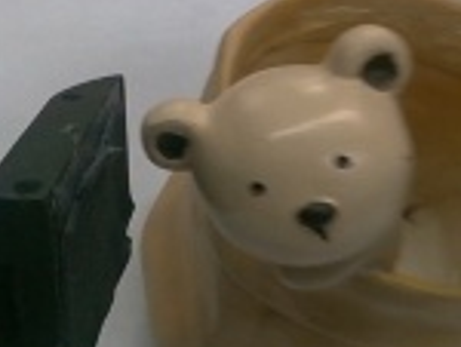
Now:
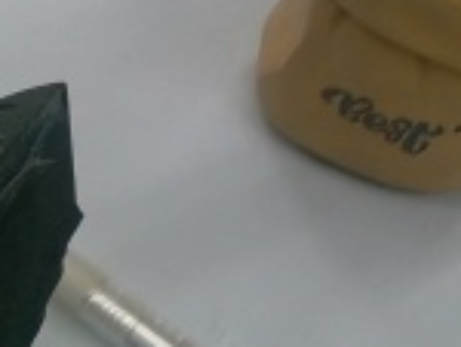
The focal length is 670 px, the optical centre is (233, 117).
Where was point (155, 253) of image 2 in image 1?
out of view
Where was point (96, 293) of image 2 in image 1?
out of view
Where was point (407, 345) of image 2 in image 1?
out of view
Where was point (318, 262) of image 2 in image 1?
out of view
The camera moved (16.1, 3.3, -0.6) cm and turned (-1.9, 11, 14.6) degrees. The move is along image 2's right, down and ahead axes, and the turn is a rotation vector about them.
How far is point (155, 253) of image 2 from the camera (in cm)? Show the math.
Same point in image 1: out of view, so can't triangulate
Depth by eye ~ 18.8 cm
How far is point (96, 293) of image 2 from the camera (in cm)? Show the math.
Same point in image 1: out of view, so can't triangulate
Depth by eye ~ 17.2 cm
